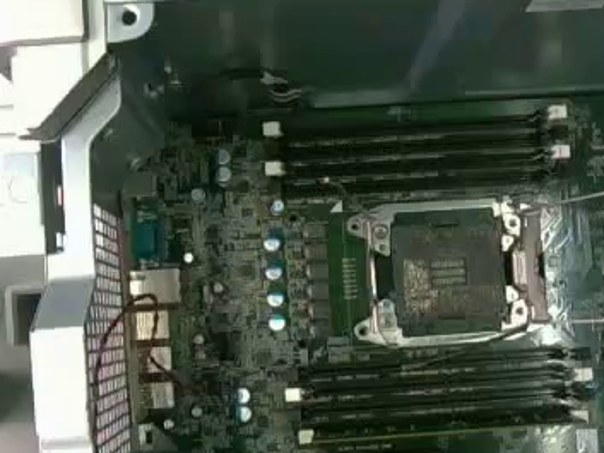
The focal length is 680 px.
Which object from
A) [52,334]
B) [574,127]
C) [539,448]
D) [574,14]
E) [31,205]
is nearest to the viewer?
[52,334]

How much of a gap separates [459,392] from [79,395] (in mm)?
216

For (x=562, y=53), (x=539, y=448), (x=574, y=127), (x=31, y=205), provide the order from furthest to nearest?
(x=574, y=127), (x=539, y=448), (x=562, y=53), (x=31, y=205)

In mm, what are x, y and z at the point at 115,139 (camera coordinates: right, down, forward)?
(-71, -33, 260)

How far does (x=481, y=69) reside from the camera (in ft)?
1.085

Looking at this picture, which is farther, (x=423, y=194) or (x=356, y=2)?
(x=423, y=194)

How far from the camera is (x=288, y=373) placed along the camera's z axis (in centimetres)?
34.4

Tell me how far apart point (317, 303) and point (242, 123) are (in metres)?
0.104

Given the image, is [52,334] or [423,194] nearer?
[52,334]

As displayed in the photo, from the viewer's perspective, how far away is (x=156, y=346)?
33.5 centimetres

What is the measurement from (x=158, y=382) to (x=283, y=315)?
7.3 centimetres

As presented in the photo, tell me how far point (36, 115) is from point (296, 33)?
0.102 meters

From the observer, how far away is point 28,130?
0.711ft

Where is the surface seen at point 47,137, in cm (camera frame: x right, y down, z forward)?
(-8.3, -2.9, 22.4)

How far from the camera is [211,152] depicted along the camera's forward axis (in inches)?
14.44

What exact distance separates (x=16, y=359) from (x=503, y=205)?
0.275 metres

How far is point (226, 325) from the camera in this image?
13.93 inches

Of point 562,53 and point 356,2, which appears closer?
point 356,2

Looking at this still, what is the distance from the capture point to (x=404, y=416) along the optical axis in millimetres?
348

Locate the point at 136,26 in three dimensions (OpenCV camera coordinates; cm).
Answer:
(-5.2, -6.3, 21.9)

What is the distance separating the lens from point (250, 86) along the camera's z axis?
1.085 feet

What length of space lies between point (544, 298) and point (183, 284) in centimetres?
18.9

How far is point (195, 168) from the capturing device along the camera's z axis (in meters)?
0.365
